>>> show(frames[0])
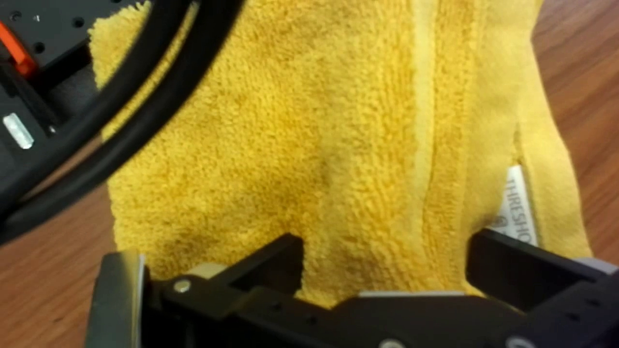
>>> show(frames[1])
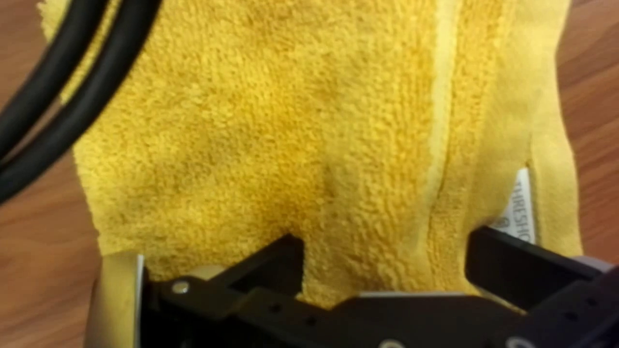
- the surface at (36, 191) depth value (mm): 137
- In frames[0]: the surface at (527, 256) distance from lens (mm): 110
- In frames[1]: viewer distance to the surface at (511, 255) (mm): 117
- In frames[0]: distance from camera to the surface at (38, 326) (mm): 133
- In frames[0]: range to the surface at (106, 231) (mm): 142
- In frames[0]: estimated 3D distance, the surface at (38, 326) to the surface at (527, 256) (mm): 174
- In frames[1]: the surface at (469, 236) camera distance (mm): 130
